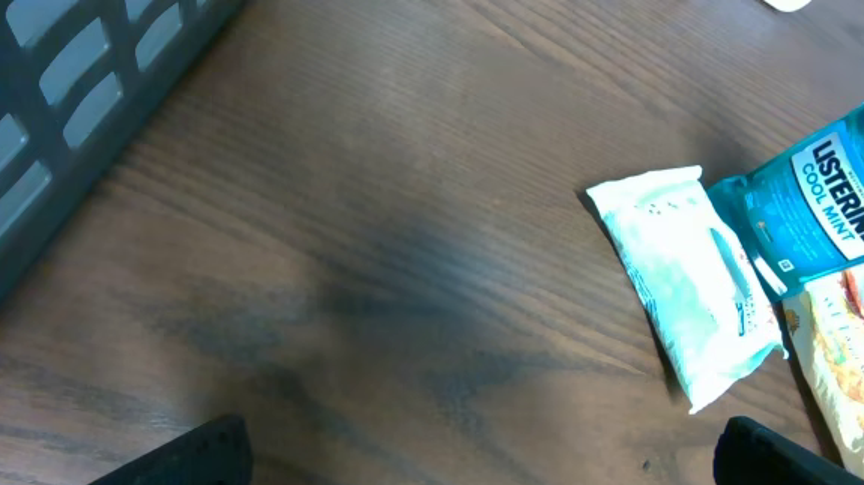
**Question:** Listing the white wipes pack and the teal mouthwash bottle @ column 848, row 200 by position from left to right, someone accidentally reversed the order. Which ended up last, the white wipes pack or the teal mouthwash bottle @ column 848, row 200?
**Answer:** the white wipes pack

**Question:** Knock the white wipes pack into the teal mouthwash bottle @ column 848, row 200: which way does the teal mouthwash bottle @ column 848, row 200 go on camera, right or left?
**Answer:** right

